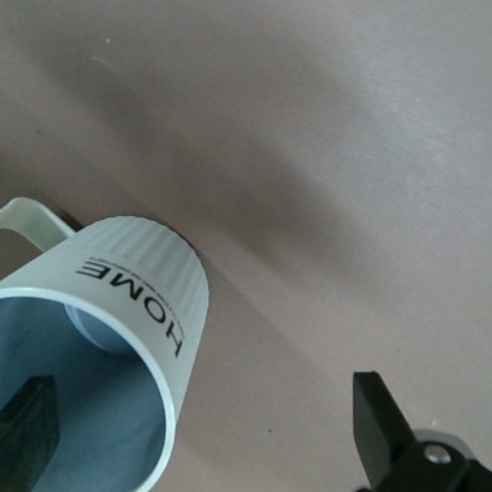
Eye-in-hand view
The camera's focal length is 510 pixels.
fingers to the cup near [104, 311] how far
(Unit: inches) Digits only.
1.7
